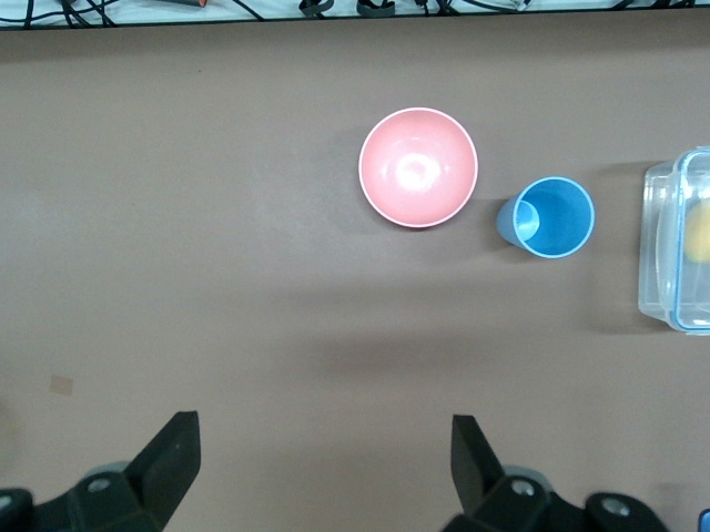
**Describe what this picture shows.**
Two black robot gripper parts reach in from the bottom over a plain greyish-beige surface holding a pink bowl, a blue cup and a clear container with something yellow inside.

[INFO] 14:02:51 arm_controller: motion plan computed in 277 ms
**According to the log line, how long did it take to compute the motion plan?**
The motion plan took 277 ms to compute.

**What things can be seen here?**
A pink bowl, a blue cup, a clear container with a yellow item in it, black gripper parts and some dark cables.

**How far is the spot at pixel (384, 248) from where the picture was taken, in cm? Return JSON.**
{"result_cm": 54.4}

**The empty blue cup near (548, 217) and the empty pink bowl near (419, 167): distance, in cm? Return JSON.**
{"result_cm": 16.4}

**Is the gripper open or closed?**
It looks open.

**Report the depth value at the empty blue cup near (548, 217). (in cm) Return JSON.**
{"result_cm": 50.9}

**How far is it from the spot at pixel (638, 279) over to the spot at pixel (241, 202), in cm? Return JSON.**
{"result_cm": 51.3}

